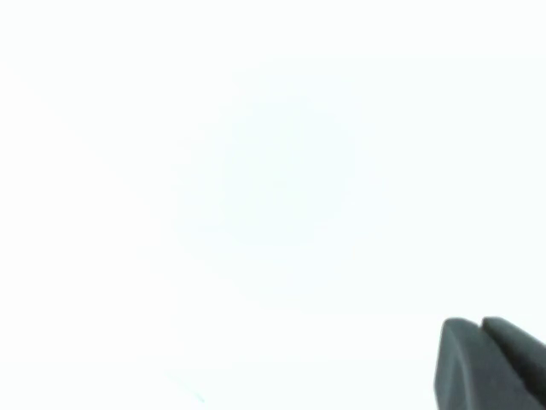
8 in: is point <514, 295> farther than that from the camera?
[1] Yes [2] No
[1] Yes
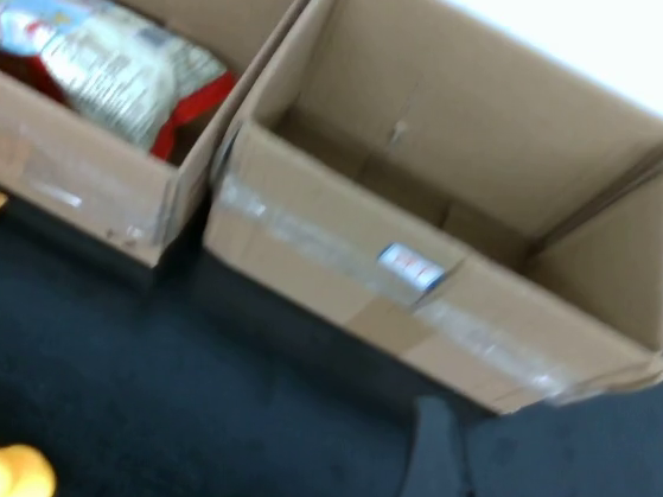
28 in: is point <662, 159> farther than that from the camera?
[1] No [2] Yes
[1] No
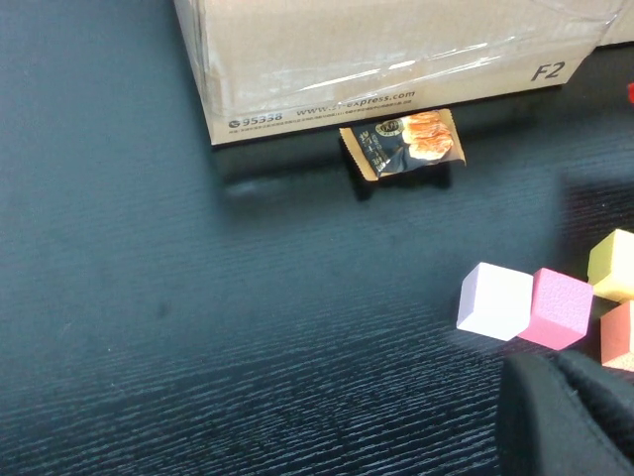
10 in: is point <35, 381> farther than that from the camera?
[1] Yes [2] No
[1] Yes
